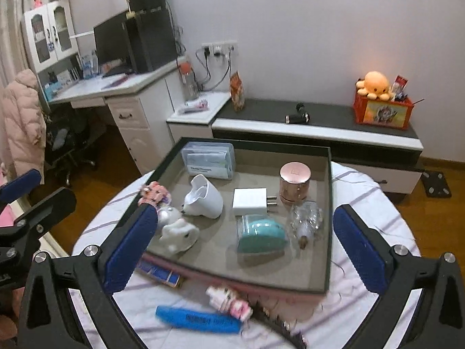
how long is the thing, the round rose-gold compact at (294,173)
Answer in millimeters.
61 mm
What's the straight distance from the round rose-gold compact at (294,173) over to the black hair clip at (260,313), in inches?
8 in
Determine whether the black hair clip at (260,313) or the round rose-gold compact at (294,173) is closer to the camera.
the black hair clip
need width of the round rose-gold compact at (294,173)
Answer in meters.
0.04 m
